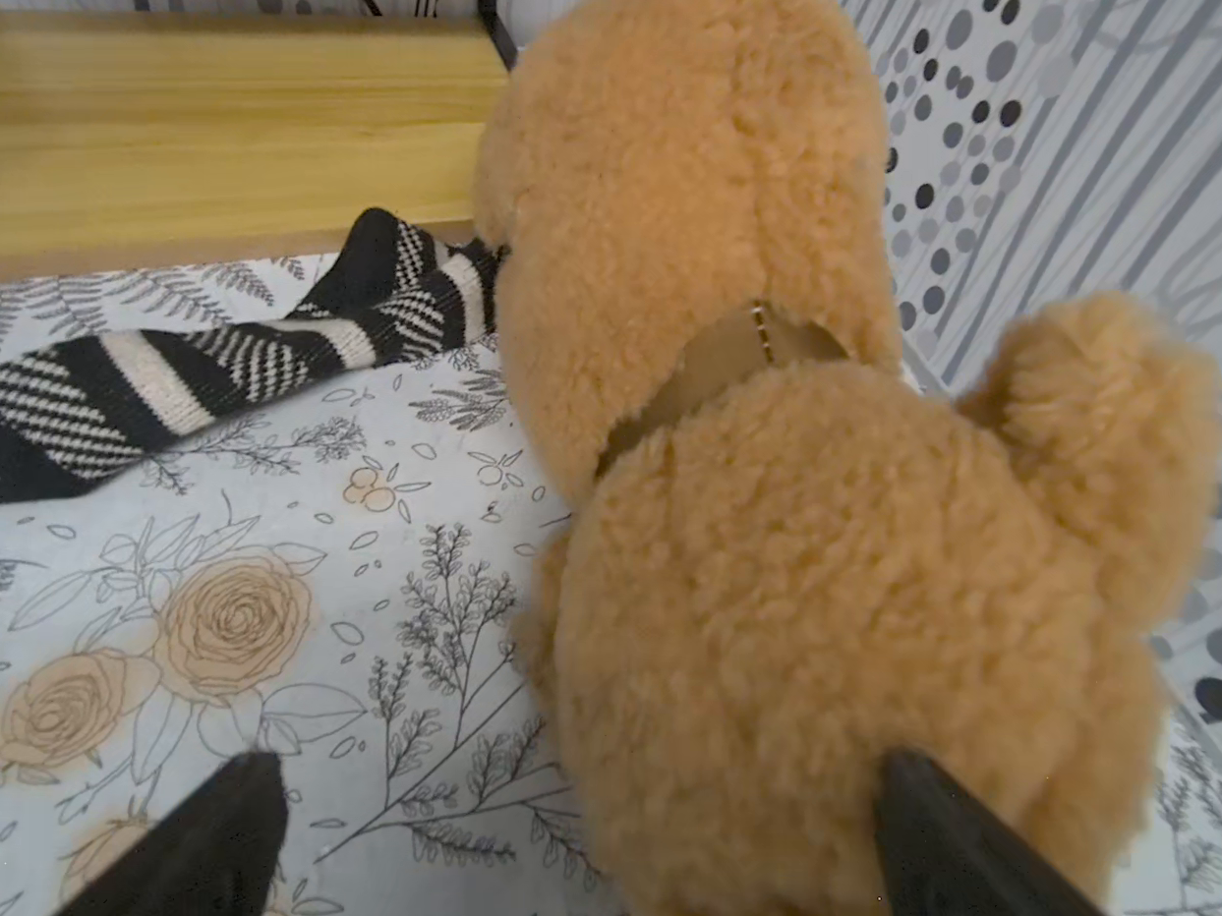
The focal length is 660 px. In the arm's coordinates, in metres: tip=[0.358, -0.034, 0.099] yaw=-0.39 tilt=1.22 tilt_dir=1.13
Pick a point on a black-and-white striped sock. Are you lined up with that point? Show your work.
Black-and-white striped sock: pixel (176, 384)
Spot straight below the gripper: (533, 903)
Gap right in the image: about -0.119 m
Gap up in the image: about 0.113 m
Image right, in the arm's axes = (cos(yaw), sin(yaw)) = (cos(-0.39), sin(-0.39)) = (0.925, -0.380)
Image up, in the arm's axes = (-sin(yaw), cos(yaw)) = (0.380, 0.925)
Move = gap right * image right + gap up * image up = -0.119 * (0.925, -0.380) + 0.113 * (0.380, 0.925) = (-0.067, 0.150) m
Goal = tip + move = (0.358, -0.034) + (-0.067, 0.150) = (0.291, 0.116) m
Distance to move = sqrt((-0.067)^2 + 0.150^2) = 0.164 m
Lined up (within 0.02 m)? 0.164 >= 0.02, so no
